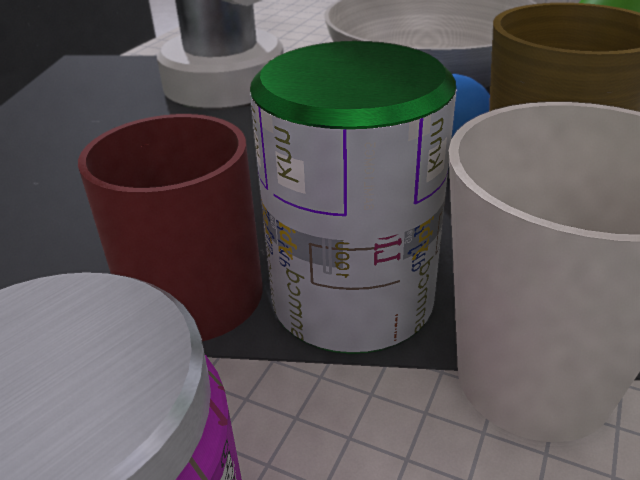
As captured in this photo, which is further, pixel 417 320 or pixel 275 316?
pixel 275 316

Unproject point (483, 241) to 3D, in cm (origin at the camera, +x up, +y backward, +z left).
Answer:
(0.0, -17.6, -4.7)

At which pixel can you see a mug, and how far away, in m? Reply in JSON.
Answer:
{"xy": [181, 220], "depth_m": 0.227}

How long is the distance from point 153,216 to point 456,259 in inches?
4.33

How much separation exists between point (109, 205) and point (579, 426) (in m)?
0.186

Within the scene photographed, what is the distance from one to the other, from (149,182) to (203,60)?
0.198m

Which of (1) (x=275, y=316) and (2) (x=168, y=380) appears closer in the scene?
(2) (x=168, y=380)

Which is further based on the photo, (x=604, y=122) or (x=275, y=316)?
(x=275, y=316)

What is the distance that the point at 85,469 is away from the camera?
0.099 meters

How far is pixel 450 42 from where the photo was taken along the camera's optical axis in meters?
0.525

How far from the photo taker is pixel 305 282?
234 millimetres

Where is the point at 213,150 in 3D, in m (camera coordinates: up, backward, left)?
(0.040, -0.274, 0.048)

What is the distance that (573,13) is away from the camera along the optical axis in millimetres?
268

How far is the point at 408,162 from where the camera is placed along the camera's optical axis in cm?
20.2

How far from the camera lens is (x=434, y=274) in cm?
25.2

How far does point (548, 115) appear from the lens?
21.6 cm

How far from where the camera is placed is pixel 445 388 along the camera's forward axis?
0.240m

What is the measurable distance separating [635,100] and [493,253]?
10.9 centimetres
